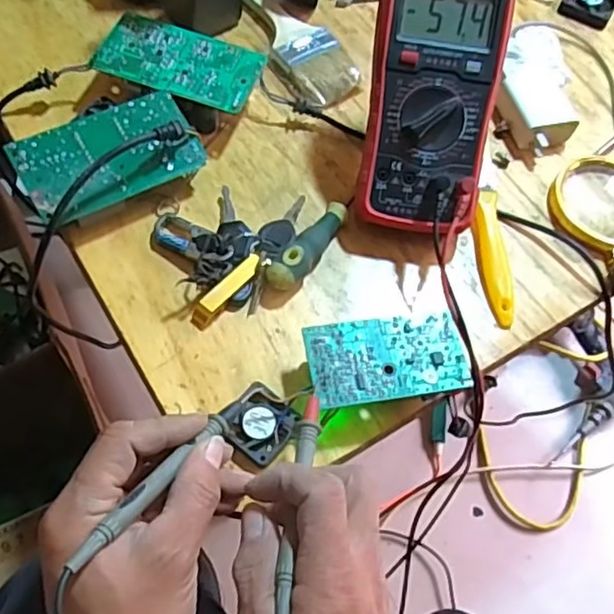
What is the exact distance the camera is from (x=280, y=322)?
17.43 inches

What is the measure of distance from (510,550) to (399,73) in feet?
2.39

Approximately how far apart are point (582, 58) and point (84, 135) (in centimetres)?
45.1

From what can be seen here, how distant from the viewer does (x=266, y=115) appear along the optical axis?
529 mm

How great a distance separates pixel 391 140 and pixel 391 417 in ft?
0.62

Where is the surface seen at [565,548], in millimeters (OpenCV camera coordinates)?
(371, 347, 925)

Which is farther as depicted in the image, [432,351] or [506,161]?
[506,161]

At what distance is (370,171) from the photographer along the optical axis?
455mm

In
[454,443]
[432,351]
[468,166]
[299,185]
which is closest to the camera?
[432,351]

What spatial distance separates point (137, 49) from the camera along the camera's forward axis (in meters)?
0.50

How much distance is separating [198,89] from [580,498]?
813mm

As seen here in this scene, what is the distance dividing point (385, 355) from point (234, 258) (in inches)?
5.03

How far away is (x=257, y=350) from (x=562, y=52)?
41.1 cm

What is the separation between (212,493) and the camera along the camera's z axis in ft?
1.04

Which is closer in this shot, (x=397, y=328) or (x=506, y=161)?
(x=397, y=328)

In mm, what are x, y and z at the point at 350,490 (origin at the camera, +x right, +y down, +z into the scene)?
(22, 94, 328)

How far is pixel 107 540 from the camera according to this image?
289 millimetres

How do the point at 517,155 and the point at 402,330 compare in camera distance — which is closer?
the point at 402,330

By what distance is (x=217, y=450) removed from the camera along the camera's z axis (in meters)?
0.34

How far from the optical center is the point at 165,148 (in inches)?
18.38

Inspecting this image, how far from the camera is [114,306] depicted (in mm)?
436

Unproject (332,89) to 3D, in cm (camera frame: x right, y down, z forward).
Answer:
(2.1, -18.1, 53.8)

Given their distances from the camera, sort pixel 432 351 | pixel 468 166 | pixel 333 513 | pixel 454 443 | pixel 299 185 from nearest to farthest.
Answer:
pixel 333 513, pixel 432 351, pixel 468 166, pixel 299 185, pixel 454 443
